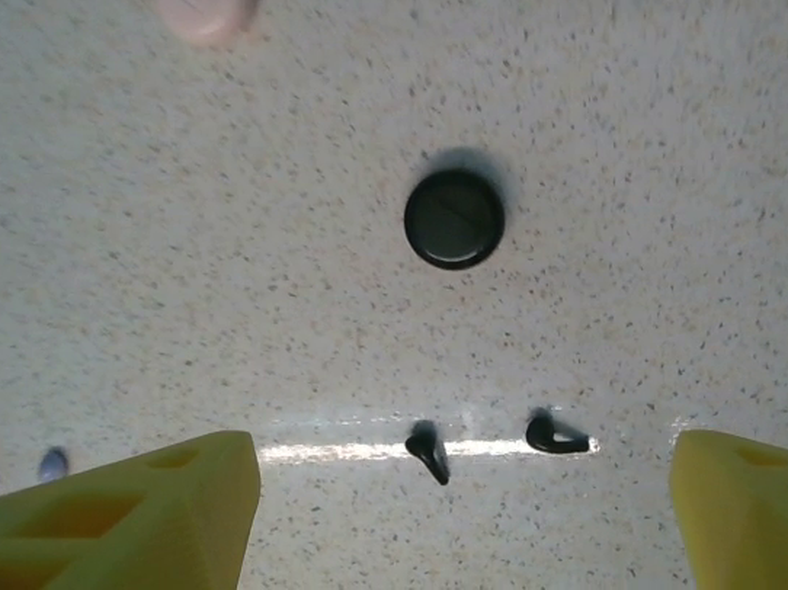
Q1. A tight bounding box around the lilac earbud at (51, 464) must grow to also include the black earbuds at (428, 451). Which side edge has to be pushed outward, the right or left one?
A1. right

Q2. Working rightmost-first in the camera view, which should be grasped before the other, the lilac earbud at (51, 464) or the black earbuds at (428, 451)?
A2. the black earbuds

